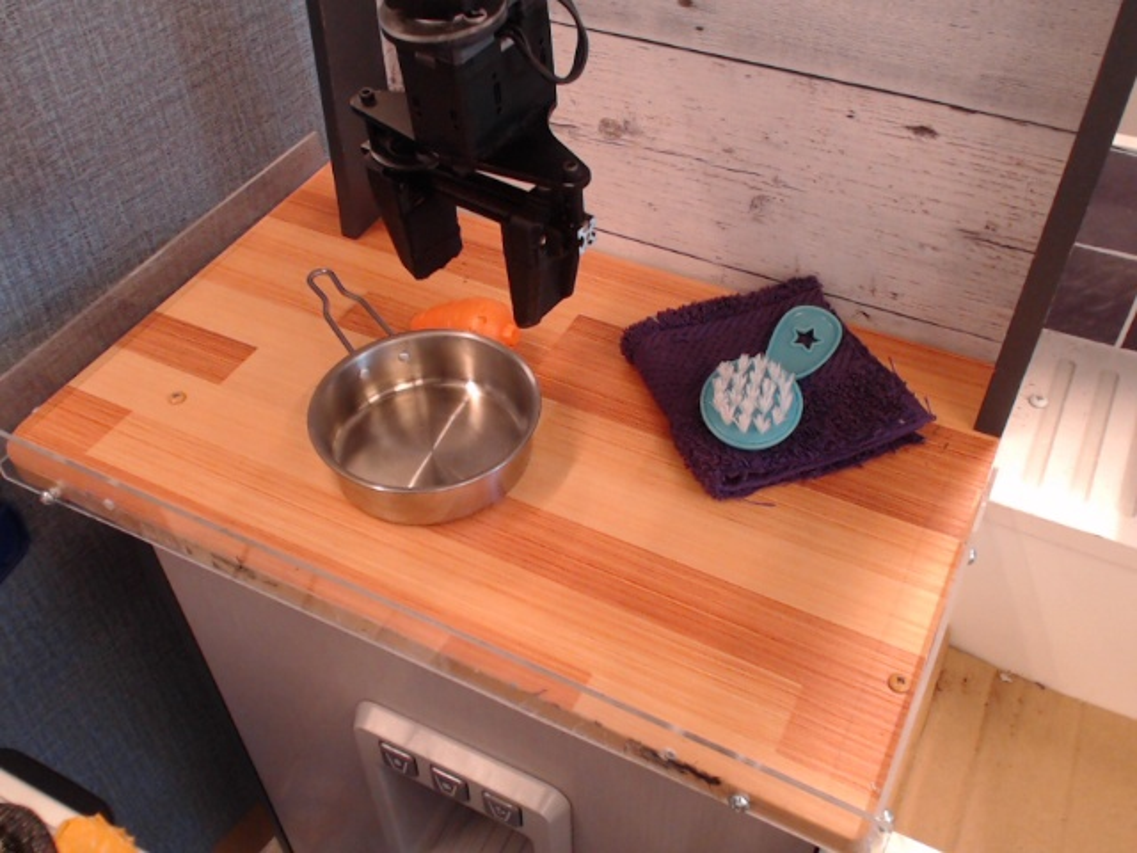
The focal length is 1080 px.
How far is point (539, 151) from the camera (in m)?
0.35
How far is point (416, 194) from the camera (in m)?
0.40
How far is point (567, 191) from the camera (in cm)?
34.2
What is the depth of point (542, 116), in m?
0.37
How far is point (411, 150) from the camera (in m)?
0.39
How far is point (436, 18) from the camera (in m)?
0.32
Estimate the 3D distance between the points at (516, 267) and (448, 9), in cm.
8.7
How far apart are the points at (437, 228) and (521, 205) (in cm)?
6.2
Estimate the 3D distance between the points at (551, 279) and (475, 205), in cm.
3.8
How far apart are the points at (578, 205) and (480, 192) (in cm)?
4.1
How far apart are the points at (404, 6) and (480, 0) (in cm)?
2.3
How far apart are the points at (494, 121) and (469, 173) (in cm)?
3.1
